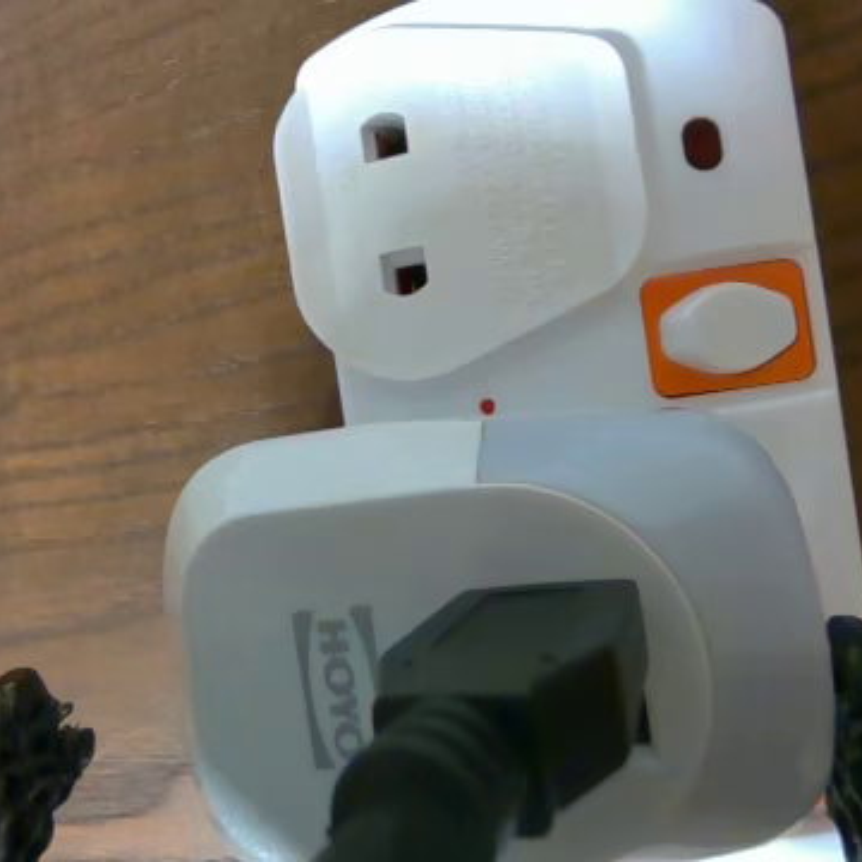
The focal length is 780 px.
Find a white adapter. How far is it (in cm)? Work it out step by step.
Location: (547, 199)
Opposite edges: (334, 352), (820, 282)
Apparent span = √((820 − 334)² + (352 − 282)²) = 491 px
Real span ≈ 6.4 cm
Depth = focal length × real span / apparent span = 780 × 6.4 / 491 = 10.2 cm
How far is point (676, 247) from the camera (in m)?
0.10
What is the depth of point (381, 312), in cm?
10.5
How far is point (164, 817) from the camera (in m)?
0.15
